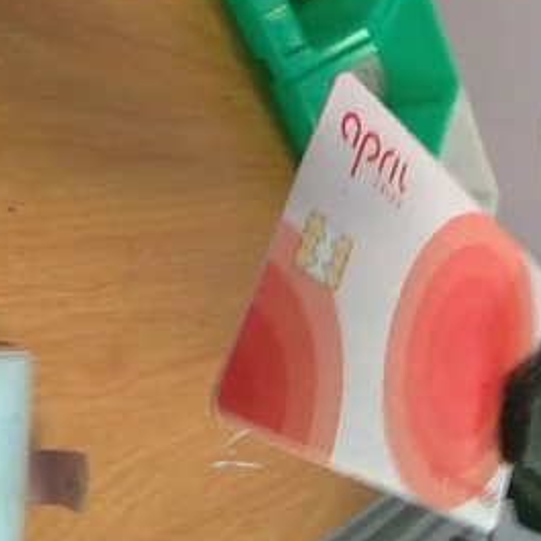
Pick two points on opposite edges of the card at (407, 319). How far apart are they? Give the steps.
Physical size ≈ 5.2 cm
Endpoints: (348, 473), (459, 186)
Size in the image = √((459 - 348)² + (473 - 186)²) = 308 px
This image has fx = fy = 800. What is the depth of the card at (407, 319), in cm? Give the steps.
Distance from the camera = focal length · physical size / size in the image = 800 · 5.2 / 308 = 13.5 cm
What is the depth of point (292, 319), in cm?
11.5
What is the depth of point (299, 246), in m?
0.116
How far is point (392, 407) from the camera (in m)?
0.131
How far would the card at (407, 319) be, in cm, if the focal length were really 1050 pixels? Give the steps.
Distance from the camera = focal length · physical size / size in the image = 1050 · 5.2 / 308 = 17.7 cm
